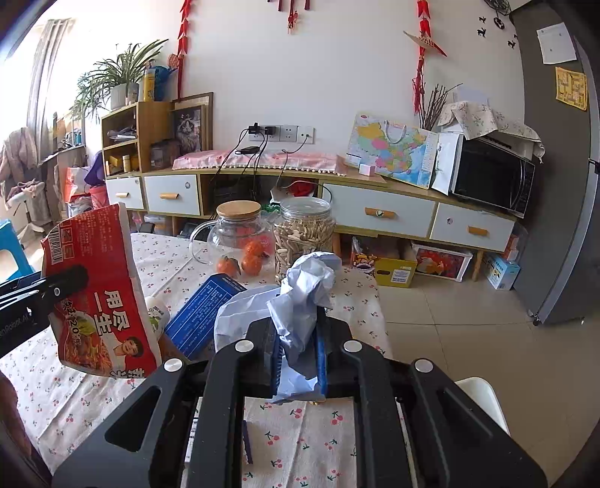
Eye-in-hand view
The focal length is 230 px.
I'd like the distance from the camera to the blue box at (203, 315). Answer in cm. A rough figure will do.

About 26cm from the camera.

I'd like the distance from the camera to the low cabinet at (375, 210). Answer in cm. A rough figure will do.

About 87cm from the camera.

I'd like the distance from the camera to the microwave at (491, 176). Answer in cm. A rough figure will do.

About 66cm from the camera.

